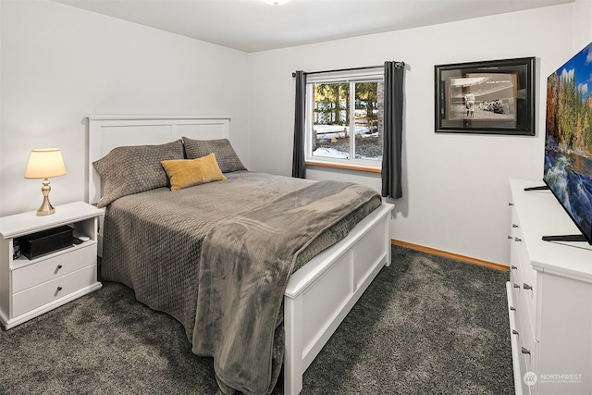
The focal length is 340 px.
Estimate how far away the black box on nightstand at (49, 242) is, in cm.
237.5
